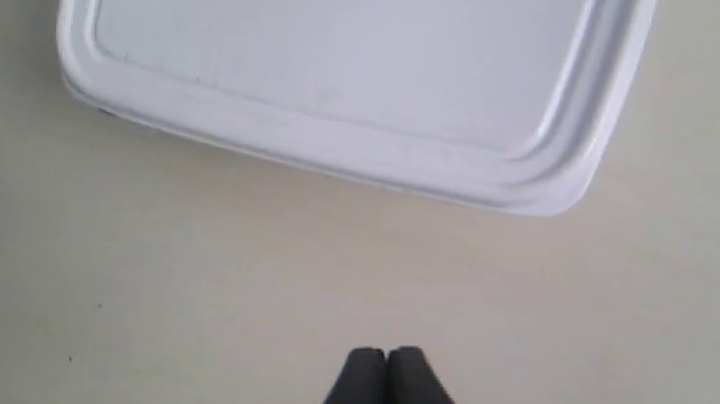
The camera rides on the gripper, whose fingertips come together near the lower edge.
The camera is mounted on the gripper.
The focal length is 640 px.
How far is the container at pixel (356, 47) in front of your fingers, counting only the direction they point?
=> about 0.112 metres
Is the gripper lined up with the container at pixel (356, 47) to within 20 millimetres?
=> no
